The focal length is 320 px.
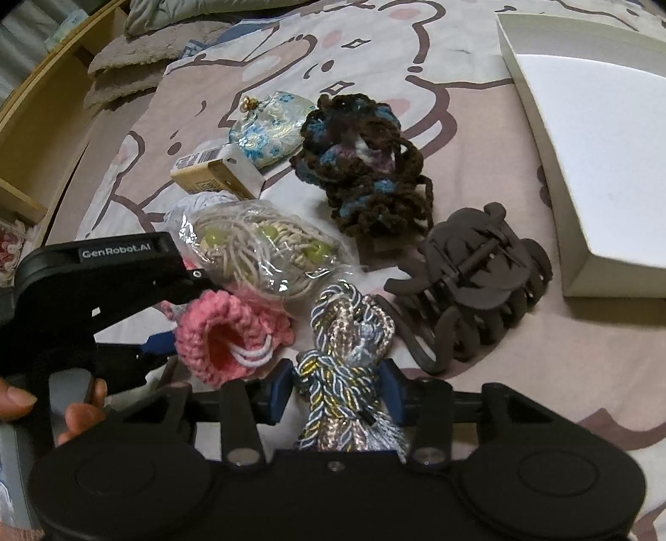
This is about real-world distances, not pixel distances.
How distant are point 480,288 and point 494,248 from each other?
0.020 metres

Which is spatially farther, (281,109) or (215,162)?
(281,109)

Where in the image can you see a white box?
(599, 142)

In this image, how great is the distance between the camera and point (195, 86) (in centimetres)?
45.2

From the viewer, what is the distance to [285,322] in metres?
0.189

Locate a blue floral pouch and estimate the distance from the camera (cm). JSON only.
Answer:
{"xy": [267, 129], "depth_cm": 26.0}

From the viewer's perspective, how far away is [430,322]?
0.482 feet

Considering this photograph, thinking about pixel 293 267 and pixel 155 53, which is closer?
pixel 293 267

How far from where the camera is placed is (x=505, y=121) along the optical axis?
202 mm

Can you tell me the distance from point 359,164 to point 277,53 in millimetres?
364

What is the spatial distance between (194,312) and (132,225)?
275 millimetres

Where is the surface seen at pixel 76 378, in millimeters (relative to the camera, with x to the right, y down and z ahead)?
(-142, 57, 123)

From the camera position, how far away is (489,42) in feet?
0.817

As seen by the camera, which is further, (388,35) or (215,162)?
(388,35)

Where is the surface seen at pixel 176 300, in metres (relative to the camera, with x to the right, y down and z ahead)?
(-0.085, 0.015, 0.157)

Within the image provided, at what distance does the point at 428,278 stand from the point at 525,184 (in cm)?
11.3

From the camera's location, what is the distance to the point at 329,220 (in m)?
0.222

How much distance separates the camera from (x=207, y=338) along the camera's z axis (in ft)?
0.555

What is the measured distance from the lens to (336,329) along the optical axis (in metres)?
0.136
